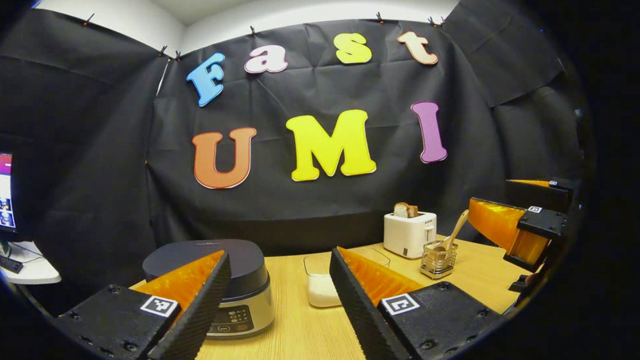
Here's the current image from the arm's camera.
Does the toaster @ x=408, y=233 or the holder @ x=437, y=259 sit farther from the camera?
Measured from the camera, the farther of the toaster @ x=408, y=233 and the holder @ x=437, y=259 is the toaster.
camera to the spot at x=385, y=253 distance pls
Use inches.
The spot at x=385, y=253 lies at roughly 27.0 inches from the camera.
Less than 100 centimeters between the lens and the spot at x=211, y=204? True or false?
true
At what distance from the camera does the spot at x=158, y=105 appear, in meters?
From the lens, the spot at x=158, y=105 is about 0.801 meters away.
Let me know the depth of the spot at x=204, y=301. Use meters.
The spot at x=204, y=301 has a depth from the camera of 0.078 meters.
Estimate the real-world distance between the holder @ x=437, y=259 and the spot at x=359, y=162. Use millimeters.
A straight line from the holder @ x=437, y=259 to the spot at x=359, y=162 would be 476 millimeters long.
